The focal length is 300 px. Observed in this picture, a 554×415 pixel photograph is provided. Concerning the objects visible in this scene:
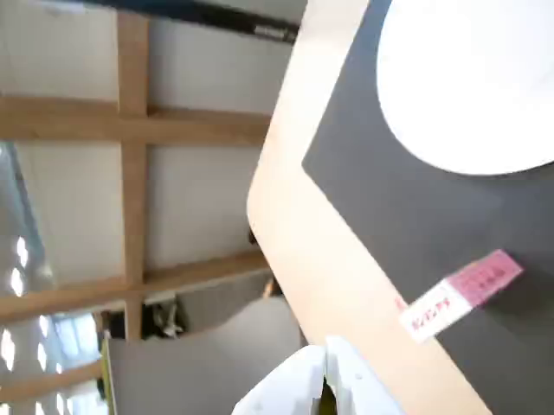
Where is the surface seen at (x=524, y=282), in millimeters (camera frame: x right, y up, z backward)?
(183, -37, -202)

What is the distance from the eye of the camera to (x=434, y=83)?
8.91 inches

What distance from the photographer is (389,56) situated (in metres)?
0.248

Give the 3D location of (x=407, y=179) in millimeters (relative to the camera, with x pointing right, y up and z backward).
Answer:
(133, 41, -259)

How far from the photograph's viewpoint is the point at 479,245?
220 mm

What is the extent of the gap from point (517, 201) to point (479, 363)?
0.427ft

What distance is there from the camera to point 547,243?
0.613ft

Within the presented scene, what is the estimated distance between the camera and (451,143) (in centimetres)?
22.0

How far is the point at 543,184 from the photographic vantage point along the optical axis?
7.23 inches

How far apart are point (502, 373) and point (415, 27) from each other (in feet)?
0.889

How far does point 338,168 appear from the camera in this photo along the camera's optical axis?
0.321 metres

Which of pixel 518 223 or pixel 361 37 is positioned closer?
pixel 518 223

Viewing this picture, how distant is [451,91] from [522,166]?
0.238ft

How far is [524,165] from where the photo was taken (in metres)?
0.186

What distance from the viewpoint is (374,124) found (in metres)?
0.278

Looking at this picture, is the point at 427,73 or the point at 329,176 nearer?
the point at 427,73

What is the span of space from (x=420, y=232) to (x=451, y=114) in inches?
3.69

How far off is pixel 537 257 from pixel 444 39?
0.538ft

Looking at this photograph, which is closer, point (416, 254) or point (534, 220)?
point (534, 220)

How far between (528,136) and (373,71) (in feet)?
0.446

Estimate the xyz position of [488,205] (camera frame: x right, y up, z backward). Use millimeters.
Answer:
(165, 15, -211)
